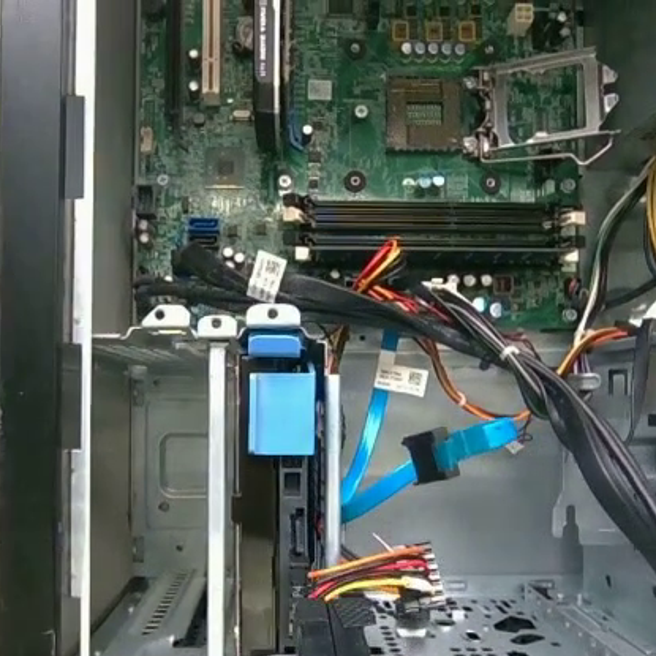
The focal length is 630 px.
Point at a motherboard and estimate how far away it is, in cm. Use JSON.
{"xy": [386, 94], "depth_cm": 34.4}
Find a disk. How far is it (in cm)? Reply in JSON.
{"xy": [277, 414], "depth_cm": 20.0}
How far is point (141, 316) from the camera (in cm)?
34.1
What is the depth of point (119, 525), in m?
0.310
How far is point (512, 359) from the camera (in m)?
0.273
